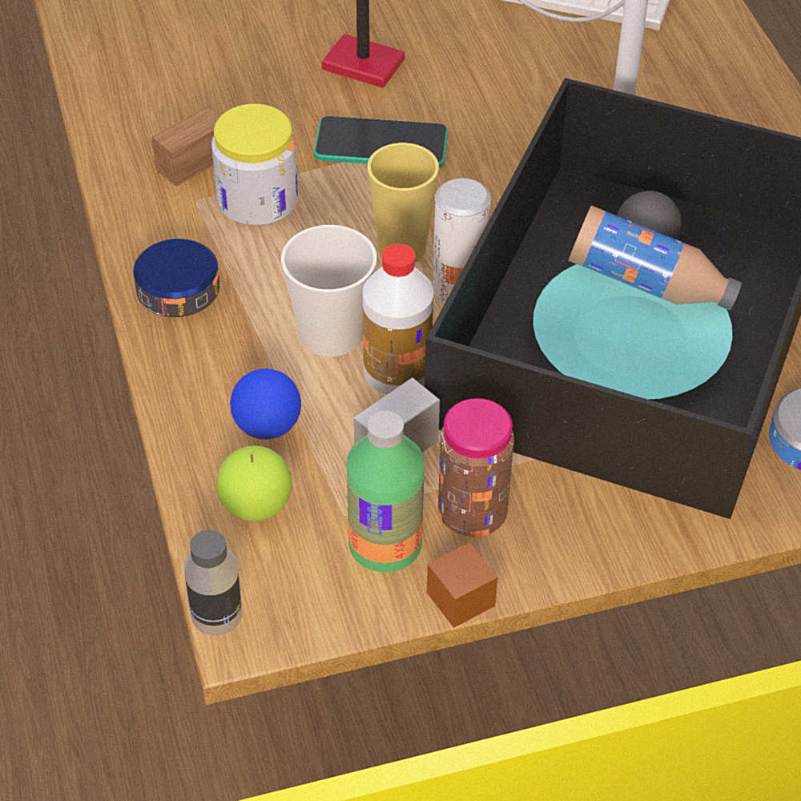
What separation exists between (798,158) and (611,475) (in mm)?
409

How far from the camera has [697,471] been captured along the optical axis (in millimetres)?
1580

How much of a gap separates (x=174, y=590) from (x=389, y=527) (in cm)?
124.1

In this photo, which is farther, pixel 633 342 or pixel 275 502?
pixel 633 342

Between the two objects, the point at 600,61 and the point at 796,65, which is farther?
the point at 796,65

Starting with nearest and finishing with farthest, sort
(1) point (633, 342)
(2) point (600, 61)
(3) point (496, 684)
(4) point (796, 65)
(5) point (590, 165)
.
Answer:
(1) point (633, 342) → (5) point (590, 165) → (2) point (600, 61) → (3) point (496, 684) → (4) point (796, 65)

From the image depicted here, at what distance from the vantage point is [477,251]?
5.461ft

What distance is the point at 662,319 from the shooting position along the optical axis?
1765 millimetres

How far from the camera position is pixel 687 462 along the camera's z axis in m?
1.576

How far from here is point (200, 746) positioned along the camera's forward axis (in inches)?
99.34

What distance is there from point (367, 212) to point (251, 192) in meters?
0.131

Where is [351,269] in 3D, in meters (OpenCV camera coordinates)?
(-0.048, -0.128, 1.734)

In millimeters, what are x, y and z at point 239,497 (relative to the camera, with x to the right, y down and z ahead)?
(-142, 86, 1563)

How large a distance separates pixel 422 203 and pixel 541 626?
3.511 ft

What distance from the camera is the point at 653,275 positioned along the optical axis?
1.727 meters

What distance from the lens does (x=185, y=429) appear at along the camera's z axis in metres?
1.676

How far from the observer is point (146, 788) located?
2.479 m
